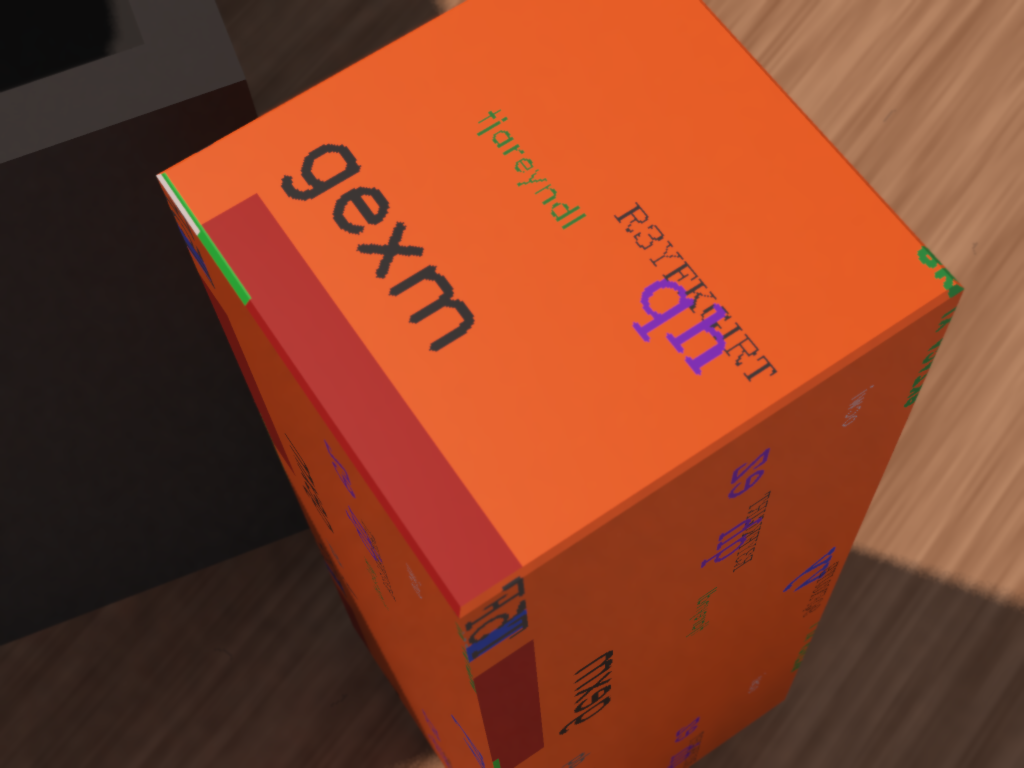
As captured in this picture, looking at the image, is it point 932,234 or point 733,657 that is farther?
point 932,234

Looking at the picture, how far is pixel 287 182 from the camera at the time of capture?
20.2 centimetres

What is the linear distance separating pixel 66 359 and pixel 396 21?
0.645ft

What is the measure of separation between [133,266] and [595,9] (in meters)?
0.096

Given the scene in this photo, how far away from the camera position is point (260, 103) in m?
0.442

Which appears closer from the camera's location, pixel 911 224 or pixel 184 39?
pixel 184 39

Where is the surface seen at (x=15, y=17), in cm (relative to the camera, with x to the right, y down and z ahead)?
(-13.6, -10.0, 45.3)

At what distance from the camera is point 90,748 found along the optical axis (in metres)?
0.370

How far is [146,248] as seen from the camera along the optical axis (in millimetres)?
265

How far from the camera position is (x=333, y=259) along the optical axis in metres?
0.197

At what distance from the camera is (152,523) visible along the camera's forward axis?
0.355m

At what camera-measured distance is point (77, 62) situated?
0.446 meters

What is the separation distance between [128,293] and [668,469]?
0.406 feet

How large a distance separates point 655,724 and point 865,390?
4.48 inches

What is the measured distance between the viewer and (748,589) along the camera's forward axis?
0.833 feet

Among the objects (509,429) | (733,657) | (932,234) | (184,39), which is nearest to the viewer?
(509,429)

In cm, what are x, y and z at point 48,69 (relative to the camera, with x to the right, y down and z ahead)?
(-12.5, -8.5, 44.6)

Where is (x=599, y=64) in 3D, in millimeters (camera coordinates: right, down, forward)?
(11, -40, 208)

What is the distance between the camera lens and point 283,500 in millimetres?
370

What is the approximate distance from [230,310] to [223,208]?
0.063 feet

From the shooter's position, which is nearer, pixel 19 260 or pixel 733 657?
pixel 19 260

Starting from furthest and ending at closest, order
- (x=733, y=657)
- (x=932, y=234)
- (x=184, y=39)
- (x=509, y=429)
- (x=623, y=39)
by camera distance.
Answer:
(x=932, y=234), (x=733, y=657), (x=184, y=39), (x=623, y=39), (x=509, y=429)

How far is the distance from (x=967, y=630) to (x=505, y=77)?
21.7 cm
